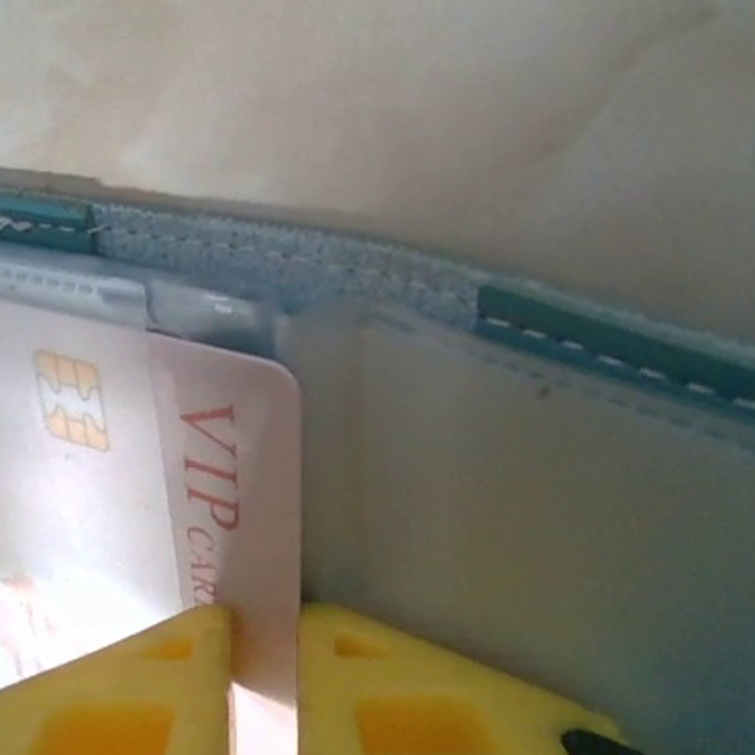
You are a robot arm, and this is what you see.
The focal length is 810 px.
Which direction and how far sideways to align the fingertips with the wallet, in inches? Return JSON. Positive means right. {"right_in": 1.3}
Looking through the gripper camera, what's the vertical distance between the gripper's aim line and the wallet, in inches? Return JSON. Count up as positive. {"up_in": 1.1}
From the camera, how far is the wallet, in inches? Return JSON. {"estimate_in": 2.7}
